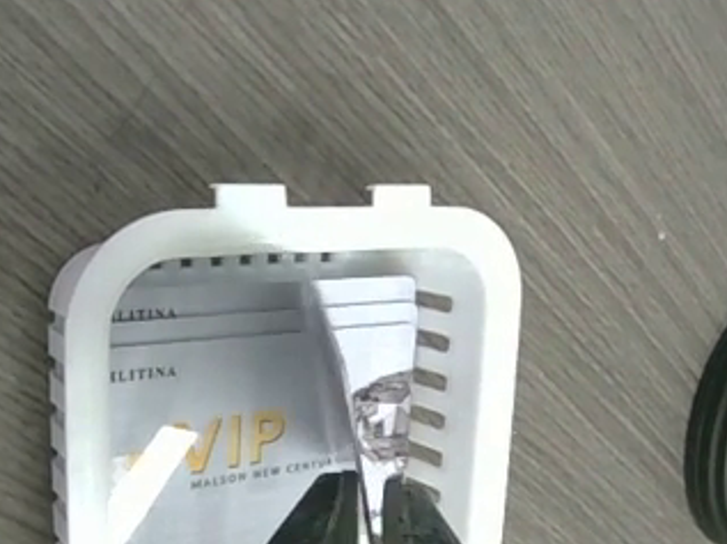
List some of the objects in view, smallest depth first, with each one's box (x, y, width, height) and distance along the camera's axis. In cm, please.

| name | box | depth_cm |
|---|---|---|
| gray VIP card | [112, 275, 303, 53] | 20.6 |
| gray VIP card | [110, 301, 307, 48] | 23.3 |

